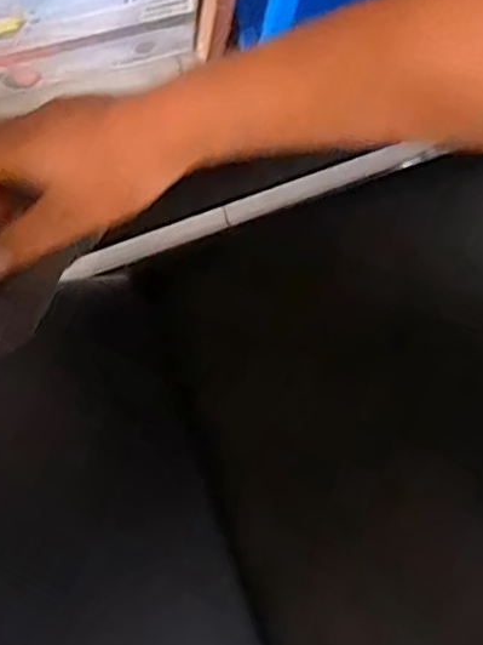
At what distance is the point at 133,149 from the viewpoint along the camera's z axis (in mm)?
333

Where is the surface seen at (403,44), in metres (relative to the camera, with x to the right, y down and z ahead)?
(0.070, -0.121, 0.289)

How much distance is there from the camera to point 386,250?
705 mm

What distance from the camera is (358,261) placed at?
28.02 inches

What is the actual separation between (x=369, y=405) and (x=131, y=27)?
22.39 inches

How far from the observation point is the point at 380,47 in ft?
0.96

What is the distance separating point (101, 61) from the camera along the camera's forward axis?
0.95 metres

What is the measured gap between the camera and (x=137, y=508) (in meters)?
0.69

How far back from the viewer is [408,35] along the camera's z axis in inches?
11.24

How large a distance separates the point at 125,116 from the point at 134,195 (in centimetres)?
4.3

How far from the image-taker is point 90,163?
33.3 centimetres

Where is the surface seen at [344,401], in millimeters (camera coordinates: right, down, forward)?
(97, 71, 720)

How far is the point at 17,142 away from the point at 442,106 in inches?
8.21

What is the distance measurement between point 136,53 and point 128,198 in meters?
0.70

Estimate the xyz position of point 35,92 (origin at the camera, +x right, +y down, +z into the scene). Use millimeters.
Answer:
(-316, -353, 972)

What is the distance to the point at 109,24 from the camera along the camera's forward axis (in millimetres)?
835
